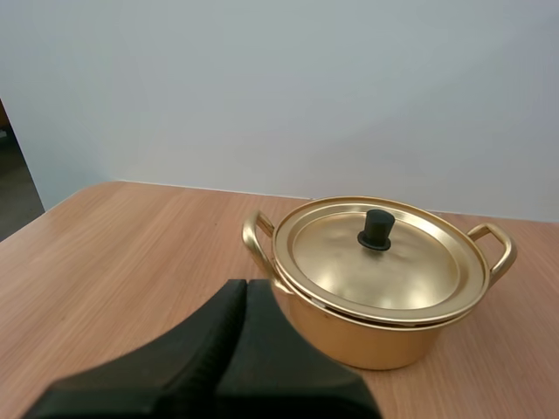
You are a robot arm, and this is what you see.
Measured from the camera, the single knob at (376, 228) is 10 inches away.
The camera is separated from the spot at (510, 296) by 13 inches.
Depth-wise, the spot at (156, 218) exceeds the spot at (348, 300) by 8 inches.
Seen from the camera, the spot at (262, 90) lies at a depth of 17 inches.
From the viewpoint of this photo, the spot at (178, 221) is 17 inches away.
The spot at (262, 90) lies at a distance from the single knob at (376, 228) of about 10 inches.
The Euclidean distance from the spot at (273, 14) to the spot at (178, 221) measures 11 inches.
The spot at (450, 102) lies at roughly 16 inches from the camera.
